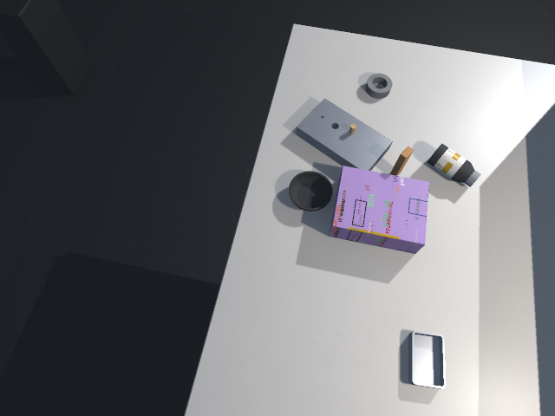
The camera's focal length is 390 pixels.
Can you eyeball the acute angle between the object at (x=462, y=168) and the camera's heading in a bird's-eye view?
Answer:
approximately 48 degrees
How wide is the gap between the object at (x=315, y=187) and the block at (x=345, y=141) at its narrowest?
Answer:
approximately 2.1 inches
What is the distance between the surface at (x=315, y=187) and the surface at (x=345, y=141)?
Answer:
approximately 4.3 inches
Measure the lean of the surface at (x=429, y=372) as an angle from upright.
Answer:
approximately 90 degrees
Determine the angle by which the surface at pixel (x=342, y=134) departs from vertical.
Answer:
approximately 90 degrees
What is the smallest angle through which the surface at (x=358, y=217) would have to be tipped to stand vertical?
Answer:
approximately 90 degrees
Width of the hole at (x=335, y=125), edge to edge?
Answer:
approximately 0.6 inches
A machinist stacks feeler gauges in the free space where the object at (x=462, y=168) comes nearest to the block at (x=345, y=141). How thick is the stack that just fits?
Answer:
approximately 3.0 inches
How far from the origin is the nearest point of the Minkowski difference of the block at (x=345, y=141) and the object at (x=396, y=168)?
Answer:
approximately 1.3 inches
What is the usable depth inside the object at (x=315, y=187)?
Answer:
approximately 0.8 inches
